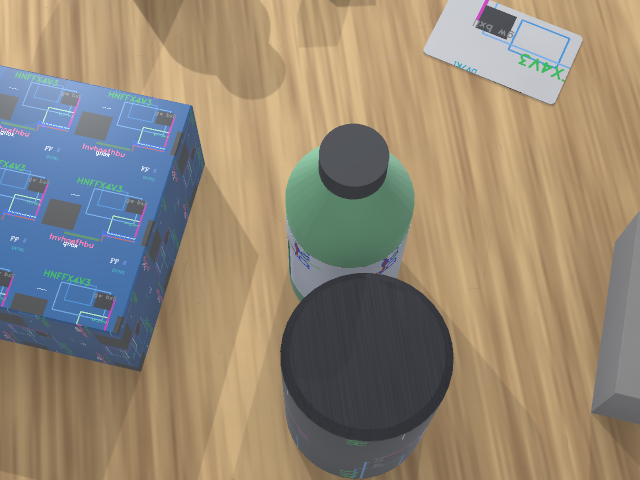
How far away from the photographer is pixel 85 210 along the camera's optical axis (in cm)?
48.0

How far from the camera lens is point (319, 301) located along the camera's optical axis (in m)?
0.420

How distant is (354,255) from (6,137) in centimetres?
19.2

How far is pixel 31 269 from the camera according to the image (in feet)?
1.536

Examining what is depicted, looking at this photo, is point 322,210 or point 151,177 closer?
point 322,210

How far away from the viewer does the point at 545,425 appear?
511mm

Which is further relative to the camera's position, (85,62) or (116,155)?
(85,62)

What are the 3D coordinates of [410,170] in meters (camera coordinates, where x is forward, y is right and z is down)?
(0.567, 0.053, -0.040)

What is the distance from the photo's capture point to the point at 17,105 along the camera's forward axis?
0.502m

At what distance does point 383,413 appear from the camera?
402mm

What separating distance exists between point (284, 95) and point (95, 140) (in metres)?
0.134

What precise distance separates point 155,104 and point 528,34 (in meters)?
0.243

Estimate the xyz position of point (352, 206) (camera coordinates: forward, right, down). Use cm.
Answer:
(42.5, 1.4, -1.5)

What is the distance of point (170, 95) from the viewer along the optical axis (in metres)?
0.584

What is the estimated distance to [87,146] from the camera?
1.620 ft

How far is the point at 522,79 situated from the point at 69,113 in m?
0.269

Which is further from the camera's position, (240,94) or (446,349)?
(240,94)
